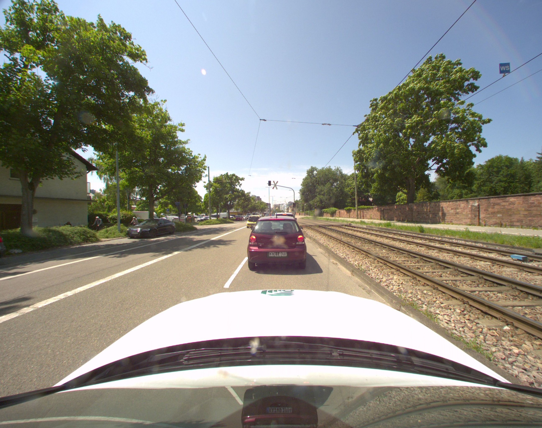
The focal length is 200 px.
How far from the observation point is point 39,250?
32.8ft

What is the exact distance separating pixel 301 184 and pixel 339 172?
1460cm

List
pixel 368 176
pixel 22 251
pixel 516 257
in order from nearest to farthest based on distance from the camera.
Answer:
1. pixel 516 257
2. pixel 22 251
3. pixel 368 176

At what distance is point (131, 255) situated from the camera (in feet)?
26.5

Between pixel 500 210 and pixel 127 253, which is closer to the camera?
pixel 127 253

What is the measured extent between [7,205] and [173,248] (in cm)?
1611

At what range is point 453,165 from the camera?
66.6 ft

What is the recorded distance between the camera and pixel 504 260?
5.62 metres

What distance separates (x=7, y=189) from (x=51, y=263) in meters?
14.2

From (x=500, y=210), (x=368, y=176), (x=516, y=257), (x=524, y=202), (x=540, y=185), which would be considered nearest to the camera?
(x=516, y=257)

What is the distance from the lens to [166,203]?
35.9m

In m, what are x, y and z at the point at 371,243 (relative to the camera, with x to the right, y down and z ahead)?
(4.88, 1.51, 10.19)

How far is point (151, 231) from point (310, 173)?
64.2 metres

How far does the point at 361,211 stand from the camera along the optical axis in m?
36.0

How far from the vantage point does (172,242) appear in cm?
1174

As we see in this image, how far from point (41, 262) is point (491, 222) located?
24.4 m

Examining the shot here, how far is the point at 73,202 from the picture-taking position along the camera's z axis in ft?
62.6

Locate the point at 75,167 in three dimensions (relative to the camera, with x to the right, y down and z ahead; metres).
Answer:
(-11.98, -2.67, 12.16)

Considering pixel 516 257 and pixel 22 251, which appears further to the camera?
pixel 22 251

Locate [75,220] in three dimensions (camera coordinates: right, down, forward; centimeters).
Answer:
(-1889, 74, 1923)

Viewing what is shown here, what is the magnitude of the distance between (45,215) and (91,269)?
18.0 m

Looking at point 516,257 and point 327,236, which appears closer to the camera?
point 516,257

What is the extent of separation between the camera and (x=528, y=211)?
38.7 feet
